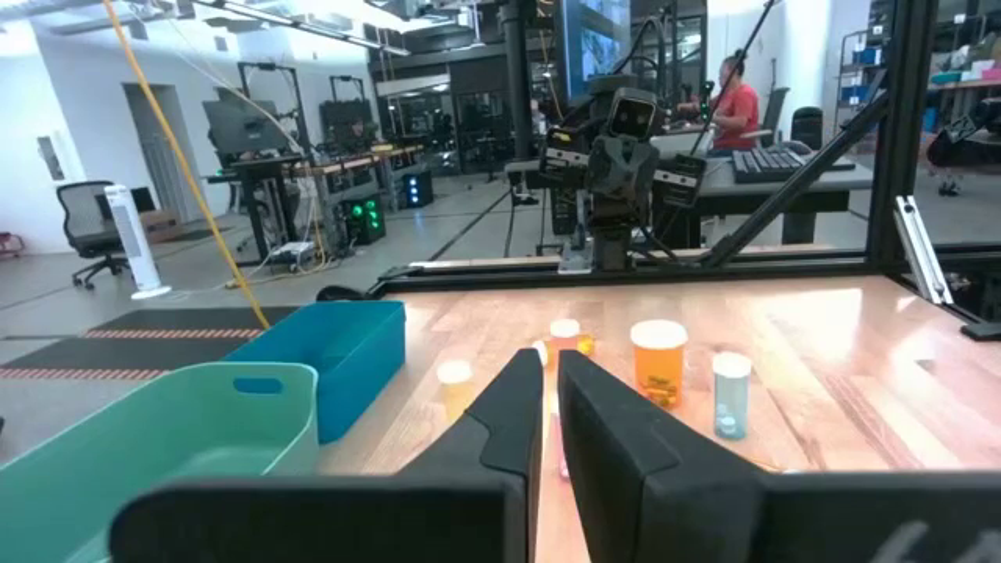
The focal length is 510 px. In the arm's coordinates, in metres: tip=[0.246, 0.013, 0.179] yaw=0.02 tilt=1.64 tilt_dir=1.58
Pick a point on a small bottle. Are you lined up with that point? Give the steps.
Small bottle: at (731, 365)
Going straight down, the gripper lands: below the picture
Error right in the picture ~ 0.144 m
Error up in the picture ~ 0.241 m
Picture right, in the arm's axes = (cos(yaw), sin(yaw)) = (cos(0.02), sin(0.02)) = (1.000, 0.020)
Picture up, in the arm's axes = (-sin(yaw), cos(yaw)) = (-0.020, 1.000)
Move = error right * picture right + error up * picture up = 0.144 * (1.000, 0.020) + 0.241 * (-0.020, 1.000) = (0.139, 0.244) m
Target = tip + move = (0.246, 0.013) + (0.139, 0.244) = (0.385, 0.257) m
Distance to move = sqrt(0.139**2 + 0.244**2) = 0.281 m
Lined up (within 0.02 m)? 0.281 >= 0.02, so no
